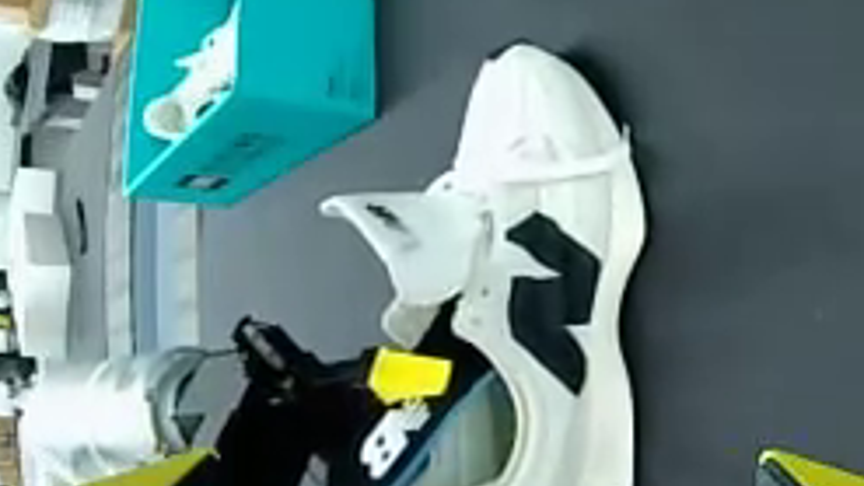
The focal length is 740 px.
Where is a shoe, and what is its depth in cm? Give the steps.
Location: (519, 246)
Edges: (387, 328), (639, 252)
Size in pixels = sqrt((639 - 387)^2 + (328 - 252)^2) = 263 px
Physical size ≈ 14.8 cm
Distance from the camera = focal length * physical size / size in pixels = 740 * 14.8 / 263 = 41.6 cm
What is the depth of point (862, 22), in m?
0.327
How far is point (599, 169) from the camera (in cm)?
40.9
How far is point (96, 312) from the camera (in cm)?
153.6
